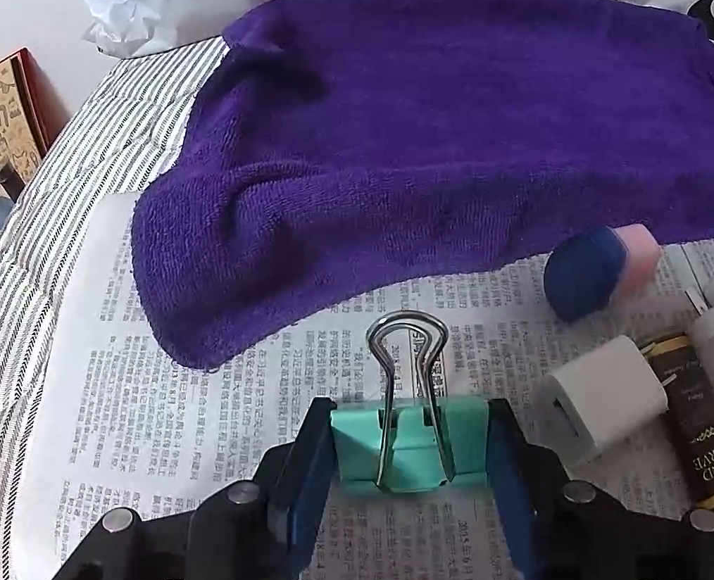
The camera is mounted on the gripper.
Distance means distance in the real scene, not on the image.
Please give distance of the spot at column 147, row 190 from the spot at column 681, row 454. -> 18.9 centimeters.
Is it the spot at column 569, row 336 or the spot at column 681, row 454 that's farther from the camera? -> The spot at column 569, row 336.
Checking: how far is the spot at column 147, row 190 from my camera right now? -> 12.6 centimeters.
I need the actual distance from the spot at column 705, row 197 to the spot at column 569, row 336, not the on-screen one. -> 8.6 centimeters.
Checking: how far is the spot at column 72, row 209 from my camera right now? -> 19.9 centimeters.
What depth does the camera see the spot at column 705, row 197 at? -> 12.9 centimeters.
